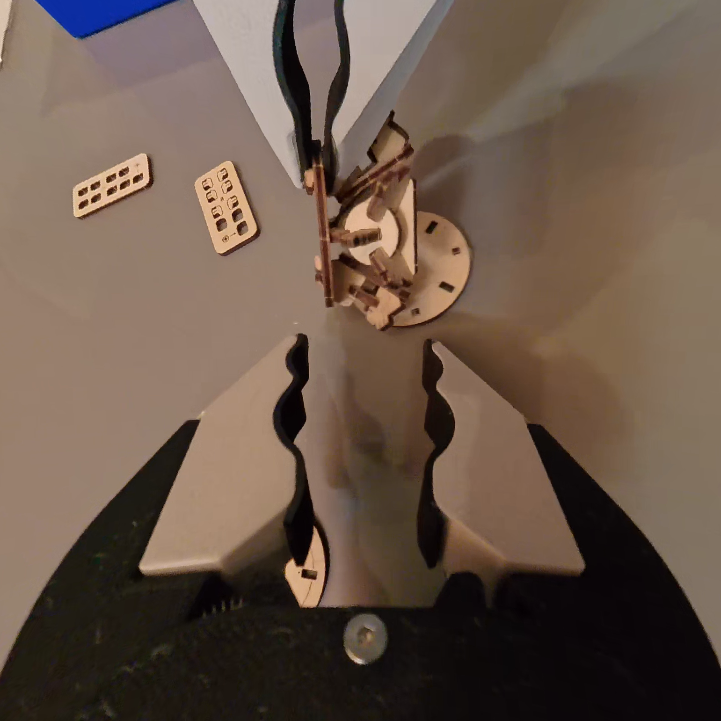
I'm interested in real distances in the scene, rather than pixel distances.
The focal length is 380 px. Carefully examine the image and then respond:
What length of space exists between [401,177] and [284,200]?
10.5 cm

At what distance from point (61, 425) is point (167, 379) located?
0.212 ft

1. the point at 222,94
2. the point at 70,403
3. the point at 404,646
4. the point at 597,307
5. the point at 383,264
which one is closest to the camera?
the point at 404,646

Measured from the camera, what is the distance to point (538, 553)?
0.062m

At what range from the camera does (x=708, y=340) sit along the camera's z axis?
127mm

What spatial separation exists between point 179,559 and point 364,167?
11.4 cm

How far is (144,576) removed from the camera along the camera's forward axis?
0.198 ft

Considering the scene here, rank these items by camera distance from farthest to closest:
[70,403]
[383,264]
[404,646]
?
[70,403] → [383,264] → [404,646]

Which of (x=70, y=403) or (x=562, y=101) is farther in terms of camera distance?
(x=70, y=403)

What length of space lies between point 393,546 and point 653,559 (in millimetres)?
92

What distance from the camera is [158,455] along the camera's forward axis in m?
0.084

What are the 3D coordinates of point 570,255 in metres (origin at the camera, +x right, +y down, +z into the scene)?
(0.085, -0.041, 0.150)

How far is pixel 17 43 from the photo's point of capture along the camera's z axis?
1.055ft

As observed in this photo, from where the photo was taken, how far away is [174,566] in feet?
0.202

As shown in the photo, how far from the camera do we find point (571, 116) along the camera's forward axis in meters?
0.168

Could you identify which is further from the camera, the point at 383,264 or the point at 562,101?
the point at 562,101

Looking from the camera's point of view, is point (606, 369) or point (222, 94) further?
point (222, 94)

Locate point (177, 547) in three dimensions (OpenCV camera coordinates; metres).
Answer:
(-0.031, 0.033, 0.065)

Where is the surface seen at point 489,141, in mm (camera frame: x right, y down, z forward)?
(60, -99, 176)

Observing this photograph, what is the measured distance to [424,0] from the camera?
0.256 feet

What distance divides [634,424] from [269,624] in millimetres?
133

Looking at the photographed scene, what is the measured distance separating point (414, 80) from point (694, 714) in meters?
0.242

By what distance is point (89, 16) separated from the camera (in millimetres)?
283
